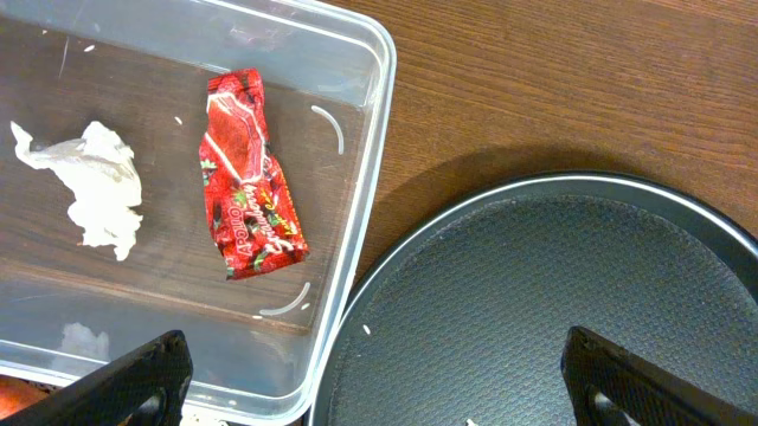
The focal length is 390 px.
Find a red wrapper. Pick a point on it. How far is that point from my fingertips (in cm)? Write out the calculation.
Where the fingertips would meet: pixel (376, 349), depth ~ 9.5 cm
Red wrapper: pixel (254, 224), depth ~ 25.1 cm
Forward = object depth - fingertip depth = 25.1 - 9.5 = 15.6 cm
Right of the fingertips ~ -8.1 cm
Down from the fingertips ~ -2.7 cm
Distance = sqrt(forward**2 + right**2 + down**2) = sqrt(15.6**2 + (-8.1)**2 + (-2.7)**2) = 17.8 cm
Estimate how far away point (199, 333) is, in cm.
26.2
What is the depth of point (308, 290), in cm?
26.5
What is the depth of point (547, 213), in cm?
27.1
